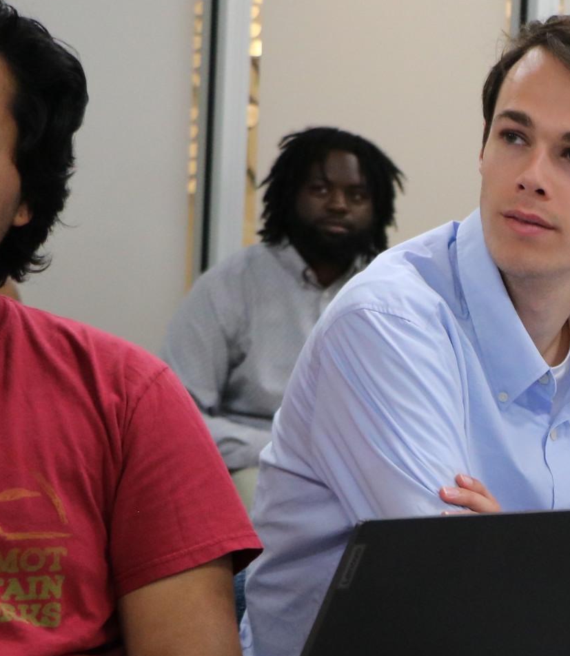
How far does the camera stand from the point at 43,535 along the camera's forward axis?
3.56 m

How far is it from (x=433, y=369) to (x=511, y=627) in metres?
1.63

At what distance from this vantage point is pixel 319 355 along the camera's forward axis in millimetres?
4270

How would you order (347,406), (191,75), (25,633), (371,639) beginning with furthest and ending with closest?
(191,75) → (347,406) → (25,633) → (371,639)

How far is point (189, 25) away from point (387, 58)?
0.86 metres

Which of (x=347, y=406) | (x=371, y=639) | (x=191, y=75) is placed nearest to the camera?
(x=371, y=639)

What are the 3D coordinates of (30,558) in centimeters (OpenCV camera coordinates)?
(-25, 22, 353)

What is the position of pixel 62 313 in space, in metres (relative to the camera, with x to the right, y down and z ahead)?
(-0.66, -0.04, 10.83)

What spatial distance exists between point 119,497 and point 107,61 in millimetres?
7283

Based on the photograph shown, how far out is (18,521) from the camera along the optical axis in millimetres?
3546

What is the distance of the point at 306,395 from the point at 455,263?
26 centimetres

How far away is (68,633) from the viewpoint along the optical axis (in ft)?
11.6

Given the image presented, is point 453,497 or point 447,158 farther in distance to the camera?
point 447,158

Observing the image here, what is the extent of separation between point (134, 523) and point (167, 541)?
0.14 feet

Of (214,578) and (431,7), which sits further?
(431,7)

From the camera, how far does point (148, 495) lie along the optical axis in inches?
144

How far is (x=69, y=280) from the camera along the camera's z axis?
10.8m

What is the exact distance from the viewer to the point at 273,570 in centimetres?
424

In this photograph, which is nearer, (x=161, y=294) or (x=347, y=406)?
(x=347, y=406)

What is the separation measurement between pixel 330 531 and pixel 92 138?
6.76m

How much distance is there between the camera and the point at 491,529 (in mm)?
2392

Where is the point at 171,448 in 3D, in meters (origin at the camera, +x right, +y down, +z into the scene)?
(-0.11, 0.12, 3.71)

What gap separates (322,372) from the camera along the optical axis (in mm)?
4231
